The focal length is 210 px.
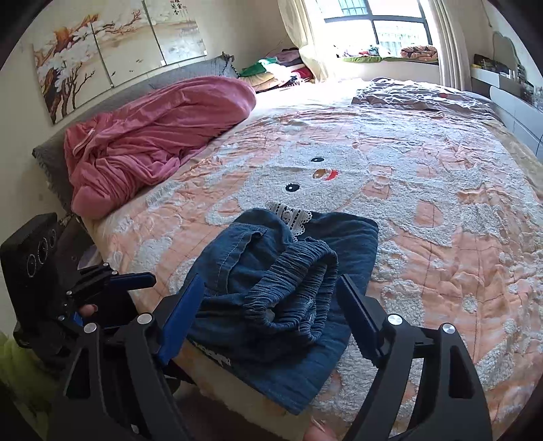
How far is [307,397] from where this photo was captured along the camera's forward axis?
0.379 ft

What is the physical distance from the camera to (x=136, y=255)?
36.1 centimetres

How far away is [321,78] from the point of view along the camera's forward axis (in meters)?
2.037

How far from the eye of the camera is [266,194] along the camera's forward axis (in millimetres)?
389

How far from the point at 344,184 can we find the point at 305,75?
7.719 feet

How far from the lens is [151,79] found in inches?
51.58

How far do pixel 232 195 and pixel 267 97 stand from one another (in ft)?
4.577

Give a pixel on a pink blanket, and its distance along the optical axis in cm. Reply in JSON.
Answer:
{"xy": [153, 136], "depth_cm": 69.8}

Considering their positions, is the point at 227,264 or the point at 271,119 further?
the point at 271,119

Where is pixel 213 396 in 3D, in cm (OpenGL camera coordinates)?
(-6.6, -20.4, -17.5)

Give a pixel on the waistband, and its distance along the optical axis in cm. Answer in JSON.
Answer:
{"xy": [299, 271], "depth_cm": 17.6}

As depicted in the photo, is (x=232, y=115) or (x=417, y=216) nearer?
(x=417, y=216)

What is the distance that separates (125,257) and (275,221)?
361 mm

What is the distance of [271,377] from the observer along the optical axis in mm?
133

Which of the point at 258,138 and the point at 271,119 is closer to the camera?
the point at 258,138

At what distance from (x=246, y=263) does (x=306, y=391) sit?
130 mm

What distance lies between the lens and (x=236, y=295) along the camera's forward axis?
0.172m

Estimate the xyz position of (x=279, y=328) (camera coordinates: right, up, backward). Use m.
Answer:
(0.008, -0.079, -0.142)

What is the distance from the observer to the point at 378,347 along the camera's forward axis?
0.065m
